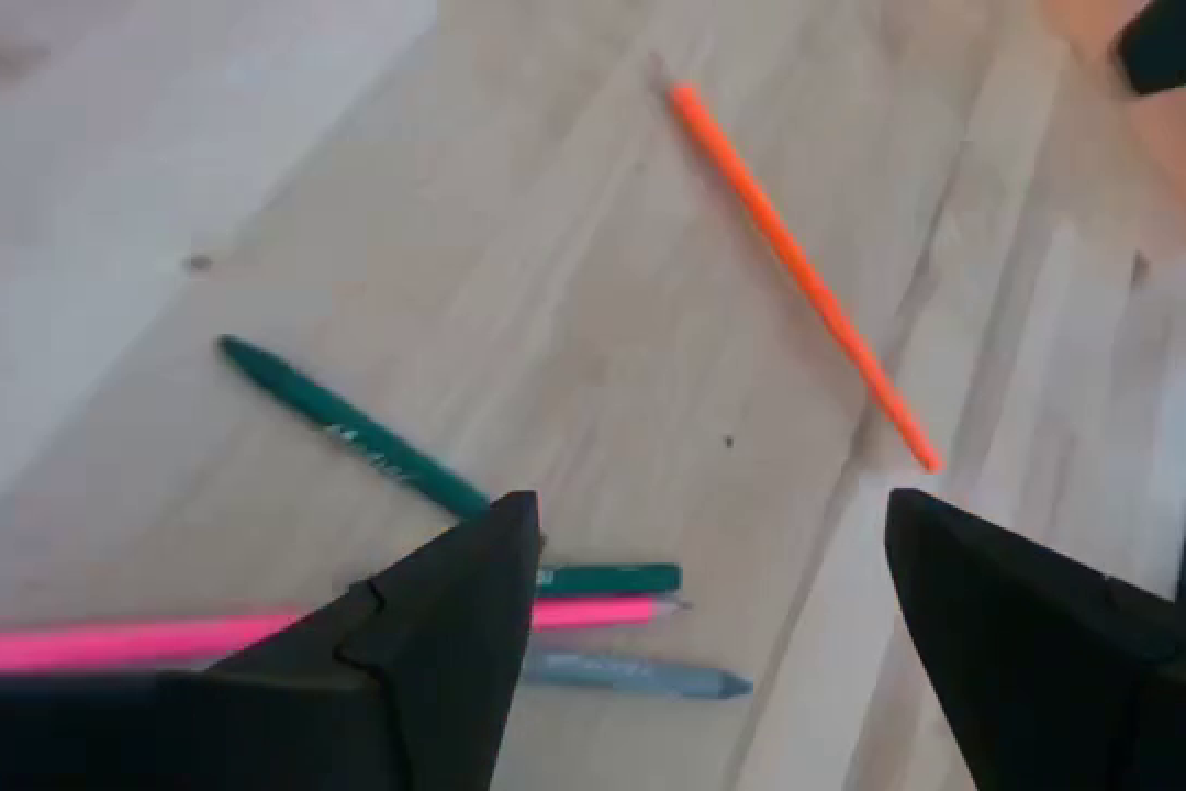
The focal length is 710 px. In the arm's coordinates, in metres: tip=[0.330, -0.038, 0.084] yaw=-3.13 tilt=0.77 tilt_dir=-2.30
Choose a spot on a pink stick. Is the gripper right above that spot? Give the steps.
Pink stick: at (143, 644)
Going straight down, the gripper lands at: (502, 532)
Gap right in the picture ≈ -0.075 m
Gap up in the picture ≈ -0.022 m
Picture right, in the arm's axes = (cos(yaw), sin(yaw)) = (cos(-3.13), sin(-3.13)) = (-1.000, -0.012)
Picture up, in the arm's axes = (-sin(yaw), cos(yaw)) = (0.012, -1.000)
Move = gap right × picture right + gap up × picture up = -0.075 × (-1.000, -0.012) + (-0.022) × (0.012, -1.000) = (0.075, 0.023) m
Target = tip + move = (0.330, -0.038) + (0.075, 0.023) = (0.405, -0.015) m
Length of the move = √(0.075² + 0.023²) = 0.078 m
Lined up (within 0.02 m)? 0.078 ≥ 0.02, so no
